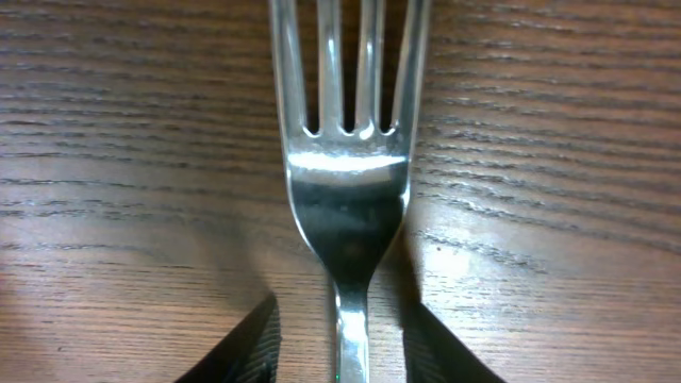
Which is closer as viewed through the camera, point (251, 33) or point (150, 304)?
point (251, 33)

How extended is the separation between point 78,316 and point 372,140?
0.320 feet

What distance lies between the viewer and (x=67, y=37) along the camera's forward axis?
0.063 meters

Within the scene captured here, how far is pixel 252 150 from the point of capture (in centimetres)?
7.3

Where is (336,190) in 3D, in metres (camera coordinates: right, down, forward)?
(0.000, 0.000, 0.075)

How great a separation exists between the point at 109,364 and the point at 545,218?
0.133 metres

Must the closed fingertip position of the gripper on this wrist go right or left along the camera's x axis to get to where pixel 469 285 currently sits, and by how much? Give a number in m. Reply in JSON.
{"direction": "right", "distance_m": 0.035}

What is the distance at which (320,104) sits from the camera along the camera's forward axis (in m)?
0.067

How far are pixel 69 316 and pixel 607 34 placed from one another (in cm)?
14.6

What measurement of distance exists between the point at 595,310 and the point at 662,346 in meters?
0.029

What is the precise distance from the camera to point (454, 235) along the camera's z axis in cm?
8.3

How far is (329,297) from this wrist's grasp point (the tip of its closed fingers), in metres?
0.006

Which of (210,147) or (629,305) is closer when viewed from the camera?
(210,147)

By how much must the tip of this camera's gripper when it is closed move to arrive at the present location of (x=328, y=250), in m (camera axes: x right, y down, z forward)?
(-0.002, -0.021, -0.013)

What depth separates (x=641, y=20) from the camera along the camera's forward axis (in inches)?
2.40

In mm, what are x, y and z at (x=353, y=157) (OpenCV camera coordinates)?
(3, -7, 71)

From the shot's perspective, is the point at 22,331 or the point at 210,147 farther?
the point at 22,331

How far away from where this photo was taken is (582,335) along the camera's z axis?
100 mm

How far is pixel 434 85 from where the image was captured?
2.62 inches

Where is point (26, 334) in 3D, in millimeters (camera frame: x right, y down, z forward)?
(-92, 43, 101)

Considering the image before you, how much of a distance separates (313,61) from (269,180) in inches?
1.08

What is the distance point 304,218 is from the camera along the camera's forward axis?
0.078 m

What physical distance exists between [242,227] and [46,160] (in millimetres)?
44

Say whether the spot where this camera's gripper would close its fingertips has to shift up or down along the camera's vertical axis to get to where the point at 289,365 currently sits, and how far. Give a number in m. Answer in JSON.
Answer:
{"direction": "down", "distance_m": 0.020}

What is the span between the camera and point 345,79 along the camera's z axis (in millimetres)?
65
